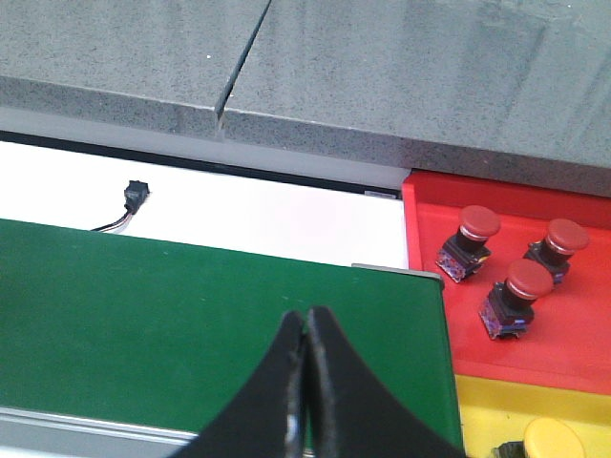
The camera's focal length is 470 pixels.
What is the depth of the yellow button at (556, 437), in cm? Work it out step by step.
Real span ≈ 3.5 cm
Opposite edges: (524, 437), (578, 437)
Span in pixels = 578 − 524 = 54 px
Depth = focal length × real span / span in pixels = 470 × 3.5 / 54 = 30.5 cm
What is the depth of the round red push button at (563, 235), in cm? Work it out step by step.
Real span ≈ 3.5 cm
Opposite edges: (548, 235), (587, 235)
Span in pixels = 587 − 548 = 39 px
Depth = focal length × real span / span in pixels = 470 × 3.5 / 39 = 42.2 cm
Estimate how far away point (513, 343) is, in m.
0.43
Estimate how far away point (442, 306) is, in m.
0.38
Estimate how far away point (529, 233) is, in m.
0.54
